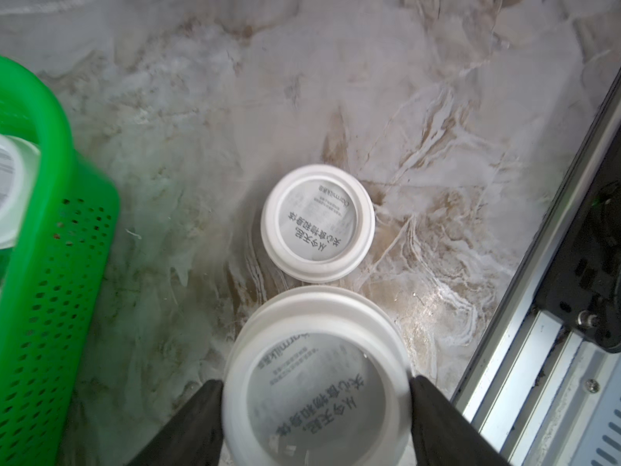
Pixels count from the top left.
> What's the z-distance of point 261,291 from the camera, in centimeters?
22.9 cm
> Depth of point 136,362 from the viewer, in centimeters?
22.4 cm
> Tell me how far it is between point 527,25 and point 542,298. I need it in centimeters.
24.7 cm
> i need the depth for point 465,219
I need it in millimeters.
232 mm
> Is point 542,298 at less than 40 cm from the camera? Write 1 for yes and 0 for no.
1
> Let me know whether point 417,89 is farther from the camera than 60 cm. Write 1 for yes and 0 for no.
0
